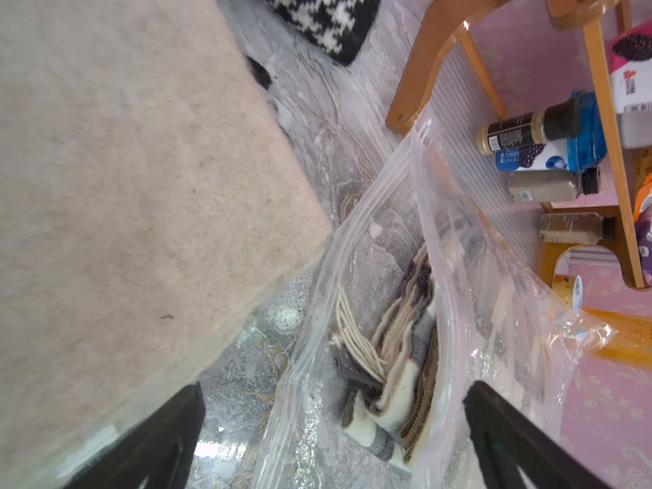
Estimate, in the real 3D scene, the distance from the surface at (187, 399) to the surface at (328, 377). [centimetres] Approximately 18.4 cm
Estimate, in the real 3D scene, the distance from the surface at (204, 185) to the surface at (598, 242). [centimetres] Approximately 65.0 cm
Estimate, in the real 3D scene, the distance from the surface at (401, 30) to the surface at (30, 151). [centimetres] Approximately 33.4 cm
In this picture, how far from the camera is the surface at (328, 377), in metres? Approximately 0.252 m
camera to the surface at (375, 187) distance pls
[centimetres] Approximately 26.9 cm
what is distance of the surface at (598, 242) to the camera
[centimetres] Approximately 47.8 cm
